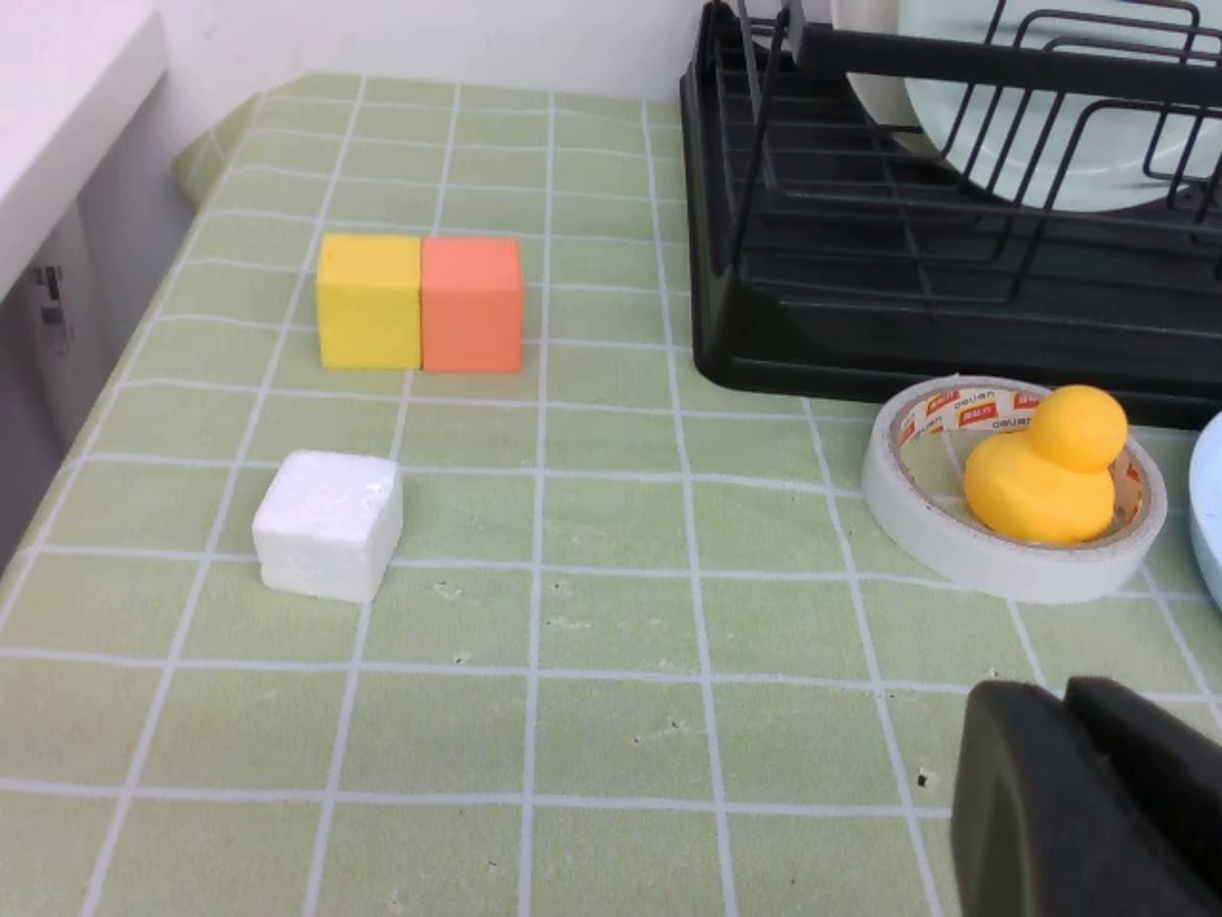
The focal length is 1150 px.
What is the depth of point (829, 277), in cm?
45.0
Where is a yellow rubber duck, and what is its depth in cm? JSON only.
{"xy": [1047, 467], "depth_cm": 36.4}
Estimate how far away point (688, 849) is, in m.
0.28
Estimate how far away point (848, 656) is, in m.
0.33
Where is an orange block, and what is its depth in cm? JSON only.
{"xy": [472, 300], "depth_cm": 40.3}
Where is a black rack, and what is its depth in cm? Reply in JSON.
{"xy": [917, 289], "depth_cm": 44.9}
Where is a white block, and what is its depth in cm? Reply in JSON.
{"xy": [327, 526], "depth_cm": 32.1}
